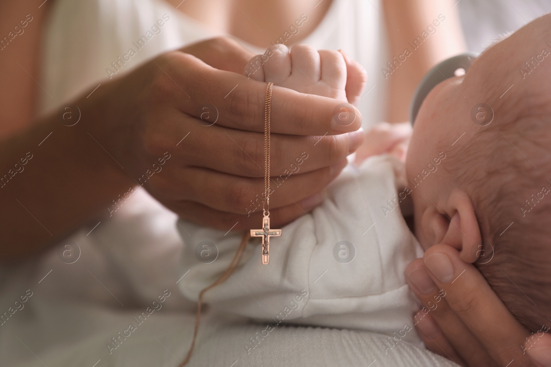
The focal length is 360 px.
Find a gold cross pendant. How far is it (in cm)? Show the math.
Position in the image: (266, 237)
Endpoints: (265, 265), (266, 214)
Size in pixels = sqrt((266 - 265)**2 + (265 - 214)**2) = 51 px
True size ~ 1.7 cm
Depth = focal length * true size / size in pixels = 360 * 1.7 / 51 = 12.0 cm
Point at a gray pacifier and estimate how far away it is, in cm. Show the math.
Position in the image: (438, 78)
Endpoints: (409, 106), (472, 52)
Size in pixels = sqrt((472 - 409)**2 + (106 - 52)**2) = 83 px
True size ~ 3.8 cm
Depth = focal length * true size / size in pixels = 360 * 3.8 / 83 = 16.5 cm
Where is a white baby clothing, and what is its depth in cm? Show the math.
Position in the image: (318, 261)
Endpoints: (179, 287), (417, 243)
Size in pixels = sqrt((417 - 179)**2 + (287 - 243)**2) = 242 px
True size ~ 8.9 cm
Depth = focal length * true size / size in pixels = 360 * 8.9 / 242 = 13.2 cm
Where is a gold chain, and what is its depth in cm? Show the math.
Position in the image: (267, 147)
Endpoints: (266, 214), (269, 82)
Size in pixels = sqrt((269 - 266)**2 + (214 - 82)**2) = 132 px
True size ~ 4.6 cm
Depth = focal length * true size / size in pixels = 360 * 4.6 / 132 = 12.5 cm
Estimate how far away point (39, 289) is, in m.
0.177
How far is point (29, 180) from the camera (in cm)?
18.3
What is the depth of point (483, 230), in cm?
11.8
